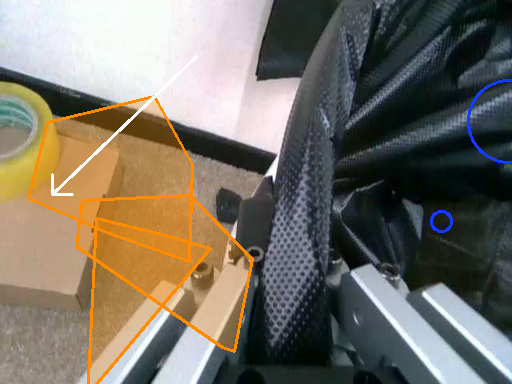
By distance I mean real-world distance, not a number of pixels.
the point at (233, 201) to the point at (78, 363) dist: 311 mm.
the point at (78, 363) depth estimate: 336 mm.
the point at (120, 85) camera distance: 445 mm.
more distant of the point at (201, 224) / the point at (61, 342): The point at (201, 224).
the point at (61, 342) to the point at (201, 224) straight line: 238 mm.
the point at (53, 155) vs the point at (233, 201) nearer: The point at (53, 155).
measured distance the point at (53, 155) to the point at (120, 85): 139 mm.
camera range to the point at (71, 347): 340 mm.
